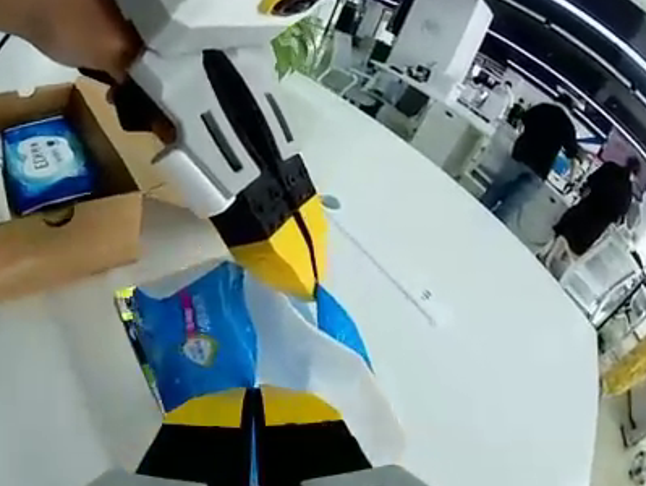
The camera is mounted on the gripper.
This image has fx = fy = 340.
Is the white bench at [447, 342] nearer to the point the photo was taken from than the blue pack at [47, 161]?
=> no
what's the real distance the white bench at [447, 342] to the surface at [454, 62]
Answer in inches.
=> ~215.3 in
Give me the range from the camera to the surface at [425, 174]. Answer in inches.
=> ~35.1 in
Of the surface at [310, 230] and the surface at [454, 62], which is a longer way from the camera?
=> the surface at [454, 62]
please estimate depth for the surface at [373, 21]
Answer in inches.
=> ~196.3 in
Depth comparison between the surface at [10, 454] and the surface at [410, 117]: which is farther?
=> the surface at [410, 117]
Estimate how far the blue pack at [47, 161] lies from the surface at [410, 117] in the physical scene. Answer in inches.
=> ~187.2 in
